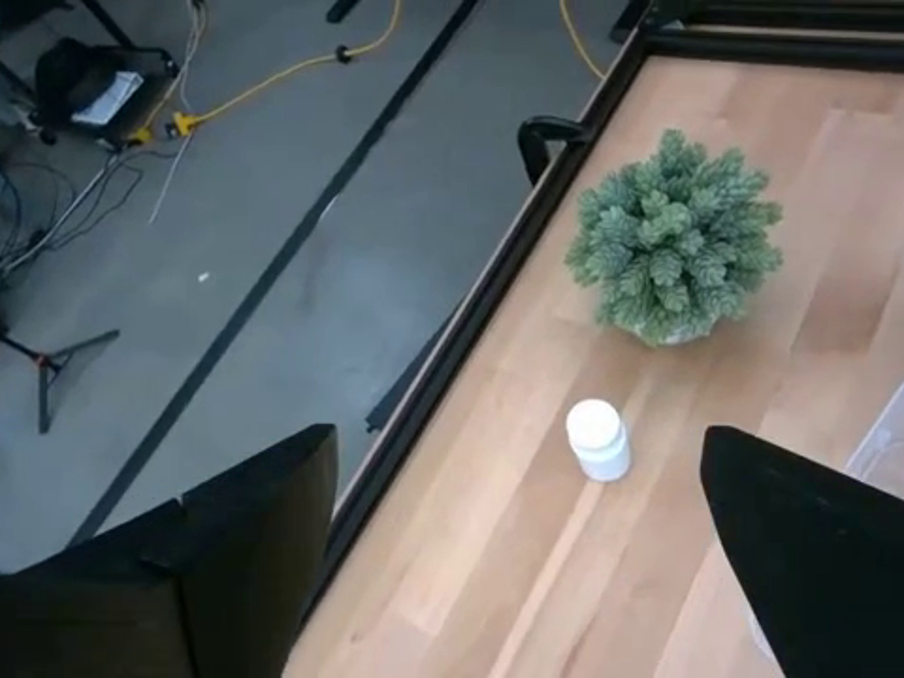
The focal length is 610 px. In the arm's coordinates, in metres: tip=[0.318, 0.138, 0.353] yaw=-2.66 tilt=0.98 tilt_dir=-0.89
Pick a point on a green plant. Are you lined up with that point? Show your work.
Green plant: pixel (675, 253)
Where the gripper would land if it went straight down: (622, 672)
Offset right in the picture: about 0.079 m
Offset up in the picture: about 0.233 m
Picture right, in the arm's axes = (cos(yaw), sin(yaw)) = (cos(-2.66), sin(-2.66)) = (-0.886, -0.463)
Picture up, in the arm's axes = (-sin(yaw), cos(yaw)) = (0.463, -0.886)
Move = offset right * picture right + offset up * picture up = 0.079 * (-0.886, -0.463) + 0.233 * (0.463, -0.886) = (0.038, -0.243) m
Target = tip + move = (0.318, 0.138) + (0.038, -0.243) = (0.356, -0.105) m
Length of the move = sqrt(0.038^2 + (-0.243)^2) = 0.246 m
Lined up (within 0.02 m)? 0.246 >= 0.02, so no
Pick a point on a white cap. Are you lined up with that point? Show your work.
White cap: pixel (592, 422)
Where the gripper would land if it went straight down: (622, 672)
Offset right in the picture: about 0.007 m, after correcting for the viewing angle (in raw pixels, the point is left of the landing spot)
Offset up in the picture: about 0.144 m
Picture right, in the arm's axes = (cos(yaw), sin(yaw)) = (cos(-2.66), sin(-2.66)) = (-0.886, -0.463)
Picture up, in the arm's axes = (-sin(yaw), cos(yaw)) = (0.463, -0.886)
Move = offset right * picture right + offset up * picture up = 0.007 * (-0.886, -0.463) + 0.144 * (0.463, -0.886) = (0.060, -0.131) m
Target = tip + move = (0.318, 0.138) + (0.060, -0.131) = (0.378, 0.007) m
Length of the move = sqrt(0.060^2 + (-0.131)^2) = 0.144 m
Lined up (within 0.02 m)? 0.144 >= 0.02, so no
